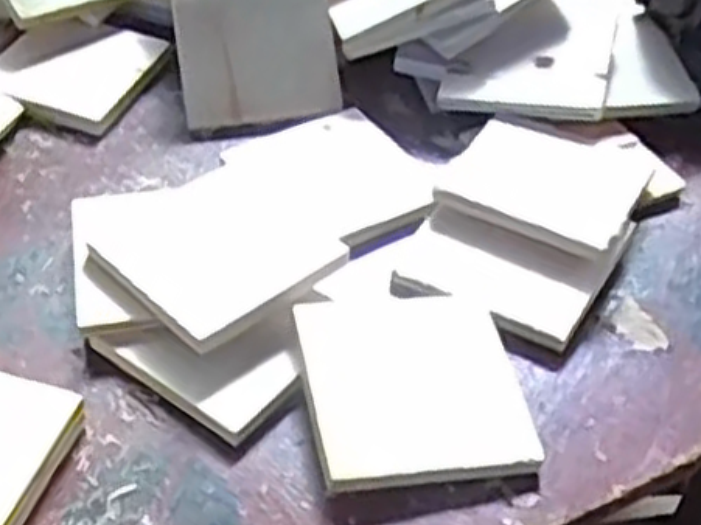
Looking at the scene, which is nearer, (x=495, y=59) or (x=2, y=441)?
(x=2, y=441)

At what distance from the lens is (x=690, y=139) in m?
0.633

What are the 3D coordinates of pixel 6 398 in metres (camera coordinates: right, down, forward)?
(-0.145, 0.057, 0.446)

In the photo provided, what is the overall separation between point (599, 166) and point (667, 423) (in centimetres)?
15.9

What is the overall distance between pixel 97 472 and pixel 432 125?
289mm

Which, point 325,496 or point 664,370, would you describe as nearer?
point 325,496

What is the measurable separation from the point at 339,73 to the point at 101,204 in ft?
0.555

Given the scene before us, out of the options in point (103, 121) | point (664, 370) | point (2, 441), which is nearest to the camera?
point (2, 441)

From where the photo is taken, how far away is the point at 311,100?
2.014ft

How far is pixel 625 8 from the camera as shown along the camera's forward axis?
2.140ft

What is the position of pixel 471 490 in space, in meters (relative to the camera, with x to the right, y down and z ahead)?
(0.049, 0.094, 0.450)

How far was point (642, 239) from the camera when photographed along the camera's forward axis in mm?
562

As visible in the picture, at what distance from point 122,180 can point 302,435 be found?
195 millimetres

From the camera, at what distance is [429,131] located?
62.1cm

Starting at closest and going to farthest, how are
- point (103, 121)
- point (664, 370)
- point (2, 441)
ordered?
1. point (2, 441)
2. point (664, 370)
3. point (103, 121)

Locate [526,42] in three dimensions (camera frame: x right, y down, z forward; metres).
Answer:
(0.098, -0.123, 0.612)

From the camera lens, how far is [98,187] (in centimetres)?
56.9

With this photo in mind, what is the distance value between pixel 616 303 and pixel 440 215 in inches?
3.70

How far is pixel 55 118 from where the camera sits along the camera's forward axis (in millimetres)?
598

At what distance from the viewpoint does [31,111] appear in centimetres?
60.0

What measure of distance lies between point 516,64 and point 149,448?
0.303 m

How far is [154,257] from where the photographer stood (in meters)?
0.499

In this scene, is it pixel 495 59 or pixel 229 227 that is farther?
pixel 495 59
